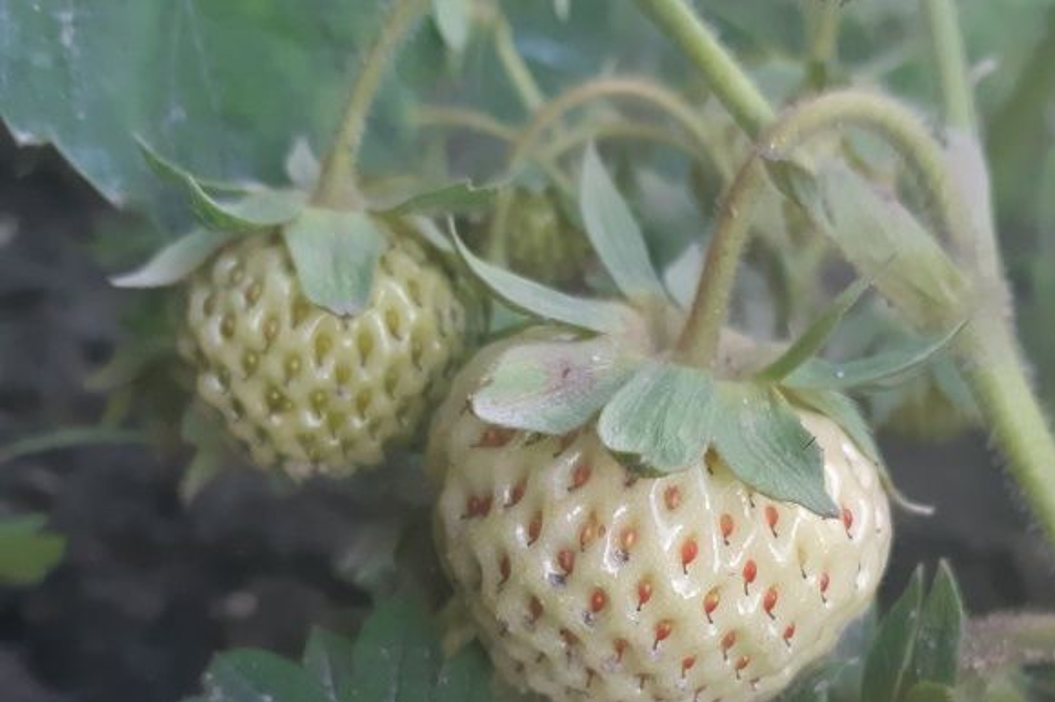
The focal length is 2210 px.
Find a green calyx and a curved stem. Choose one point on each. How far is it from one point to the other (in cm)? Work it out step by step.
Green calyx: pixel (301, 224), depth ≈ 15.6 cm
Curved stem: pixel (757, 182), depth ≈ 14.3 cm
Gap in the image plane ≈ 3.1 cm
Depth gap = 15.6 - 14.3 = 1.3 cm
Total distance = √(gap in the image plane² + depth gap²) = √(3.1² + 1.3²) = 3.4 cm
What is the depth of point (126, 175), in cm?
17.7
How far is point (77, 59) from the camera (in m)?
0.176
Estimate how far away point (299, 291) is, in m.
0.154
